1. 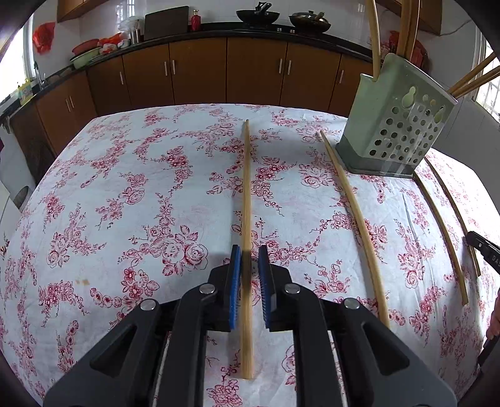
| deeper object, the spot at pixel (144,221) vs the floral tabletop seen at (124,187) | floral tabletop seen at (124,187) |
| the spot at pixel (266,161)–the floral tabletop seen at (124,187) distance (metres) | 0.145 |
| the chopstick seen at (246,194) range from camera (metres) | 0.162 |
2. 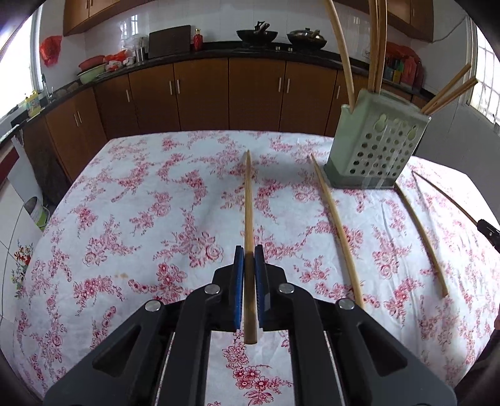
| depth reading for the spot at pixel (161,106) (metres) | 1.186 |
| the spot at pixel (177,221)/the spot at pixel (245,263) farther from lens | spot at pixel (177,221) |
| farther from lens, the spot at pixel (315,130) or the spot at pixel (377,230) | spot at pixel (315,130) |
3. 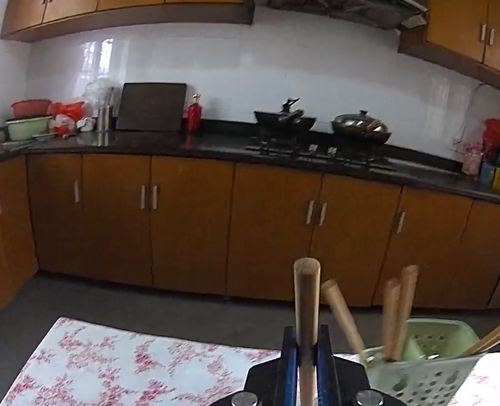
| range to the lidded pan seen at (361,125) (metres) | 1.481 |
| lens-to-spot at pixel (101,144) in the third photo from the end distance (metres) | 0.207 |
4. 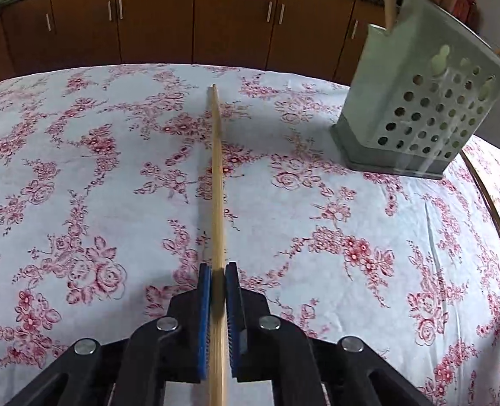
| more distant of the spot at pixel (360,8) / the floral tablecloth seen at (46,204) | spot at pixel (360,8) |
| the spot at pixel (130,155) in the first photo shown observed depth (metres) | 0.192 |
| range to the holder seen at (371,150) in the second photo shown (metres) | 0.204 |
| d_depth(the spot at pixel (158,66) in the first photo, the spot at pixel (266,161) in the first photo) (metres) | 0.742 |
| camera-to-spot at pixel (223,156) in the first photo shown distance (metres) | 0.195 |
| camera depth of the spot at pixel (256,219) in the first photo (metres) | 0.148 |
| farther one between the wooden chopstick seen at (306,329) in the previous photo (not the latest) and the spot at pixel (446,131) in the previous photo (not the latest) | spot at pixel (446,131) in the previous photo (not the latest) |
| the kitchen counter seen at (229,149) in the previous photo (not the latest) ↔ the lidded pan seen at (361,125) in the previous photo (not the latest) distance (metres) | 0.634 |
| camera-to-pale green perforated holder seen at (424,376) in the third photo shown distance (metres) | 0.252 |
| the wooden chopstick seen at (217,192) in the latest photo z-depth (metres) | 0.155 |
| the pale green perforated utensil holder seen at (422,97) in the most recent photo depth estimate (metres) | 0.147 |
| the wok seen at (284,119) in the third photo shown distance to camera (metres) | 1.452 |
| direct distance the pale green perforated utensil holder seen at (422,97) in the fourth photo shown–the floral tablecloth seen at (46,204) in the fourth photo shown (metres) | 0.260 |
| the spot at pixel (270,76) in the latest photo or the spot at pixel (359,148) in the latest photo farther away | spot at pixel (270,76) in the latest photo |
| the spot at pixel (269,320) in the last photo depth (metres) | 0.080 |
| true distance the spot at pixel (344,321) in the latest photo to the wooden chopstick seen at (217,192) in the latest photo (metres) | 0.102 |
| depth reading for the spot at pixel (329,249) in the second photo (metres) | 0.183 |
